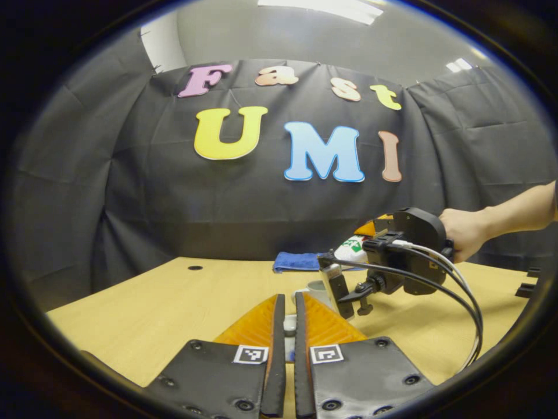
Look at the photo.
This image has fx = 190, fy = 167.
camera to the table located at (157, 308) distance pls
Answer: Maybe 0.306 m.
Given the surface at (301, 105) and the surface at (126, 223), return the one farther from the camera.
Answer: Farther: the surface at (301, 105)
The surface at (345, 273) closer than 1 m to the lens? Return a boolean.
Answer: True
Estimate the distance between the camera and the surface at (136, 166).
Answer: Approximately 0.707 m.
how far apart the surface at (126, 223) and the table located at (157, 308)
Answer: The distance is about 0.628 m.
